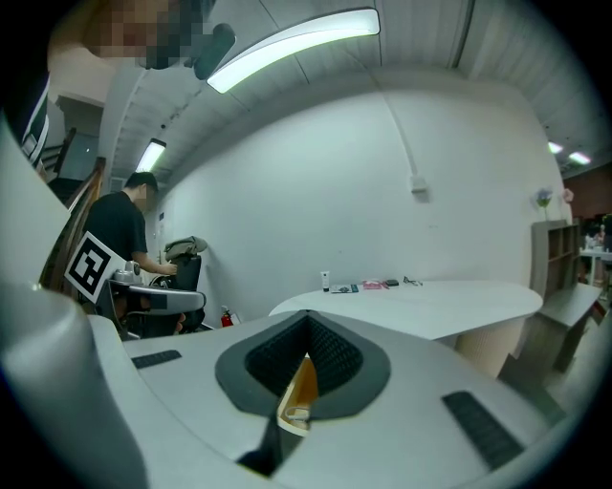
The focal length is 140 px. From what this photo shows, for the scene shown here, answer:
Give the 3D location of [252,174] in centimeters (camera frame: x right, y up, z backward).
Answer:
(-46.4, 59.2, -113.5)

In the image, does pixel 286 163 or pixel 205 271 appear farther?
pixel 205 271

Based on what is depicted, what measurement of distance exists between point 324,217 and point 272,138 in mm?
856

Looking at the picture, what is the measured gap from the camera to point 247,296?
1.169 meters

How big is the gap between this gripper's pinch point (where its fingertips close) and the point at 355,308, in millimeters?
520

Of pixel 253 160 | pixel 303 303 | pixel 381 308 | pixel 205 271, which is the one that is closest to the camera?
pixel 381 308

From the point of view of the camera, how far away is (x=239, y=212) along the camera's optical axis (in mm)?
1190

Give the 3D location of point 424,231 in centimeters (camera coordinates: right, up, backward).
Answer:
(66.0, 6.4, -68.5)

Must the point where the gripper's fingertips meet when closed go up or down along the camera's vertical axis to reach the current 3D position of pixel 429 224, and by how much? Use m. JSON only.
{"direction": "up", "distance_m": 0.155}

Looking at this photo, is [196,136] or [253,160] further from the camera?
[196,136]

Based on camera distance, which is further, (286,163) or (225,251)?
(225,251)

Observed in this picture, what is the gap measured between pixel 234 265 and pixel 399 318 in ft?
4.133

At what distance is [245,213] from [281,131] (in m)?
0.765

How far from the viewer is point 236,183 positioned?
1.211 meters

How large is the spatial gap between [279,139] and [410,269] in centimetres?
132.9

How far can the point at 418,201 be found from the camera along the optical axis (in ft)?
2.274

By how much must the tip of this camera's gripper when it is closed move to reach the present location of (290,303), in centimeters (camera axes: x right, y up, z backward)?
(-7.3, -23.7, -55.7)

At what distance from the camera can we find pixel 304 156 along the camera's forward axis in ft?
3.130

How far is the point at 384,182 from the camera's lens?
764 mm

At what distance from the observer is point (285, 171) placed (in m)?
1.013

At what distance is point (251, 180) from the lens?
3.728 feet

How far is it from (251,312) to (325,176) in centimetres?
125.5

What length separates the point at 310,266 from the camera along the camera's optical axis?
947 mm

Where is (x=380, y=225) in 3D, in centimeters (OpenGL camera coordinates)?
(42.3, 9.9, -78.2)

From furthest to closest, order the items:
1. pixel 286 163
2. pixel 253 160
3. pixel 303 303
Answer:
pixel 253 160
pixel 286 163
pixel 303 303

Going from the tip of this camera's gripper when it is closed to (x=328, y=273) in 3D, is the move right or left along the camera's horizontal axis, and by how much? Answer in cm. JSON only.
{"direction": "right", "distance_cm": 12.4}

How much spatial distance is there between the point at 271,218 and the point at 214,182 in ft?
2.999
